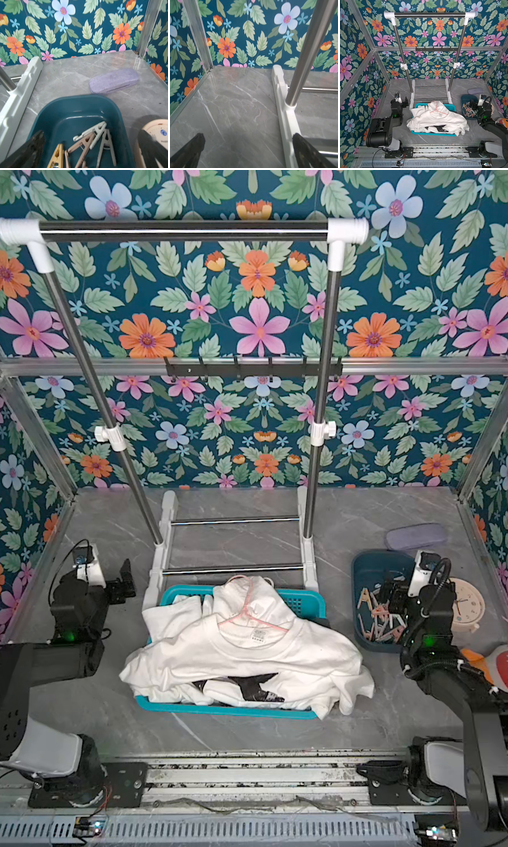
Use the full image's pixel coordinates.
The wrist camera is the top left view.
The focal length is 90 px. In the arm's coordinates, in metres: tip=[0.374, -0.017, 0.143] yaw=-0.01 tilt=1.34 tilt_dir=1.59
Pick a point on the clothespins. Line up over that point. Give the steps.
Clothespins: at (90, 144)
Where the gripper would land: (95, 164)
Gap right in the image ~ -0.008 m
Gap up in the image ~ 0.027 m
Image right, in the arm's axes = (cos(yaw), sin(yaw)) = (cos(-0.01), sin(-0.01)) = (1.000, -0.010)
Image up, in the arm's axes = (-sin(yaw), cos(yaw)) = (0.010, 1.000)
Move = gap right * image right + gap up * image up = -0.008 * (1.000, -0.010) + 0.027 * (0.010, 1.000) = (-0.008, 0.027) m
Target = tip + move = (0.374, -0.017) + (-0.008, 0.027) = (0.366, 0.010) m
Distance to move = sqrt((-0.008)**2 + 0.027**2) = 0.028 m
Already lined up (within 0.02 m)? 0.028 >= 0.02, so no
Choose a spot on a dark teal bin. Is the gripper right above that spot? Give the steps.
Dark teal bin: at (75, 110)
Where the gripper would land: (95, 164)
Gap right in the image ~ -0.041 m
Gap up in the image ~ 0.090 m
Image right, in the arm's axes = (cos(yaw), sin(yaw)) = (cos(-0.01), sin(-0.01)) = (1.000, -0.010)
Image up, in the arm's axes = (-sin(yaw), cos(yaw)) = (0.010, 1.000)
Move = gap right * image right + gap up * image up = -0.041 * (1.000, -0.010) + 0.090 * (0.010, 1.000) = (-0.040, 0.090) m
Target = tip + move = (0.374, -0.017) + (-0.040, 0.090) = (0.334, 0.073) m
Distance to move = sqrt((-0.040)**2 + 0.090**2) = 0.098 m
Lined up (within 0.02 m)? 0.098 >= 0.02, so no
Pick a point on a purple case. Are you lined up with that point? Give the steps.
Purple case: at (113, 81)
Where the gripper would land: (95, 164)
Gap right in the image ~ 0.060 m
Gap up in the image ~ 0.171 m
Image right, in the arm's axes = (cos(yaw), sin(yaw)) = (cos(-0.01), sin(-0.01)) = (1.000, -0.010)
Image up, in the arm's axes = (-sin(yaw), cos(yaw)) = (0.010, 1.000)
Move = gap right * image right + gap up * image up = 0.060 * (1.000, -0.010) + 0.171 * (0.010, 1.000) = (0.062, 0.170) m
Target = tip + move = (0.374, -0.017) + (0.062, 0.170) = (0.436, 0.153) m
Distance to move = sqrt(0.062**2 + 0.170**2) = 0.181 m
Lined up (within 0.02 m)? 0.181 >= 0.02, so no
